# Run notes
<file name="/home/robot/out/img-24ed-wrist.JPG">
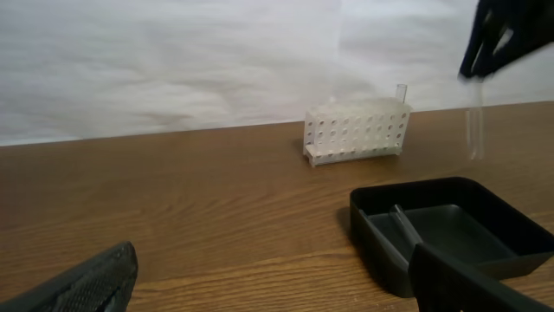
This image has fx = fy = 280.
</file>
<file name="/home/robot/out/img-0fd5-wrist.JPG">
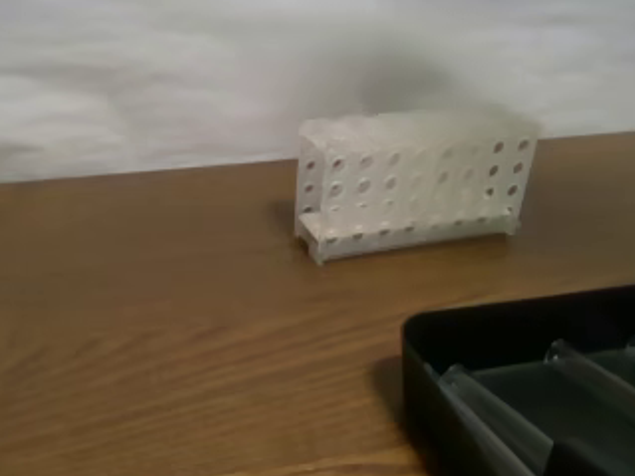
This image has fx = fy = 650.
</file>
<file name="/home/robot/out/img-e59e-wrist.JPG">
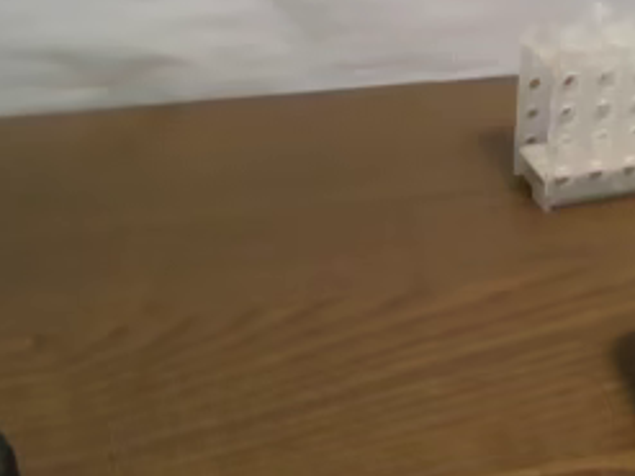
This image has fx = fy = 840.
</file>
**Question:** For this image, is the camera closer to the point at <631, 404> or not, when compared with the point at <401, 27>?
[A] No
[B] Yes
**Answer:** [B] Yes

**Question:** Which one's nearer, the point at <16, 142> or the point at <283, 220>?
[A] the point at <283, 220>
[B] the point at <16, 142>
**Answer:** [A] the point at <283, 220>

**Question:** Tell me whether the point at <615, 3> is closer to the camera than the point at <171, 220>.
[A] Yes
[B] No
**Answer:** [B] No

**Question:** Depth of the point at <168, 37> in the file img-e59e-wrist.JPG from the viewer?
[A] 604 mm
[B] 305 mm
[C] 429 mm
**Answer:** [A] 604 mm

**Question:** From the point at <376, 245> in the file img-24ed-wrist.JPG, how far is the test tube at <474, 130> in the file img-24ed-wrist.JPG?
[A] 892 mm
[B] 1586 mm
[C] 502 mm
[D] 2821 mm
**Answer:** [C] 502 mm

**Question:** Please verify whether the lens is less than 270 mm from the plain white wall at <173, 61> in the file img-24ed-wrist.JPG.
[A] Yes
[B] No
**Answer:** [B] No

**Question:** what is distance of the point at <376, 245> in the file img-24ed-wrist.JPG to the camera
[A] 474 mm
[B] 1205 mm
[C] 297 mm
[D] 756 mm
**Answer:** [C] 297 mm

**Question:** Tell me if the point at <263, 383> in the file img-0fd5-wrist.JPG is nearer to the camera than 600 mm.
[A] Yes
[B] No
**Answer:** [A] Yes

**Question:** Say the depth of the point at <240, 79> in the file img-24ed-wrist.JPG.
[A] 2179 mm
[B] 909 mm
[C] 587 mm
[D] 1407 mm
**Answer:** [C] 587 mm

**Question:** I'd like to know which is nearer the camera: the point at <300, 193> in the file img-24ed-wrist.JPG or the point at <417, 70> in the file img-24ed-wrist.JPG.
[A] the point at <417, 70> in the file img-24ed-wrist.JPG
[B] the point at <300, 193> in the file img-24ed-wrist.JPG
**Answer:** [B] the point at <300, 193> in the file img-24ed-wrist.JPG

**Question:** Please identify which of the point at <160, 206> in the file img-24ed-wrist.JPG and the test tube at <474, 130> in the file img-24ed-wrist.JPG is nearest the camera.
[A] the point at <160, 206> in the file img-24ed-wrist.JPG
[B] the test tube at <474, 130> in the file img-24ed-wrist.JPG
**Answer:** [A] the point at <160, 206> in the file img-24ed-wrist.JPG

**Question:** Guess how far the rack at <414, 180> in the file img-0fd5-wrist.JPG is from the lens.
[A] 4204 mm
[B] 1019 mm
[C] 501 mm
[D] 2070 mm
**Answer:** [C] 501 mm

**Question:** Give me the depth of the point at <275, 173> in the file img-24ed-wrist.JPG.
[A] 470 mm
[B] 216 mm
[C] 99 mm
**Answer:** [A] 470 mm

